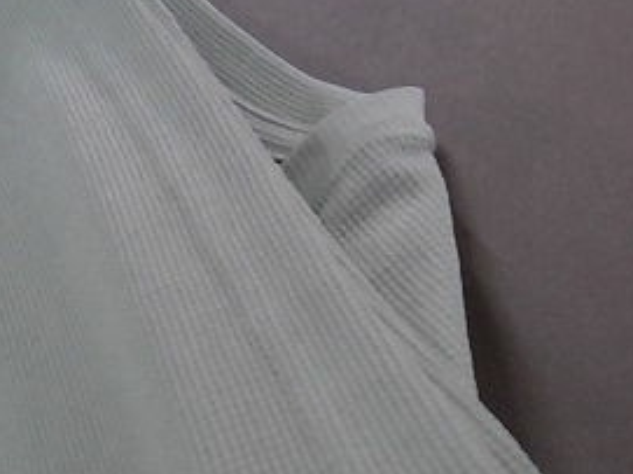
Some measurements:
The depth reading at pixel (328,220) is 293mm.
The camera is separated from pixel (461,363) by 258mm.
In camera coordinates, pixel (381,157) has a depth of 294mm.
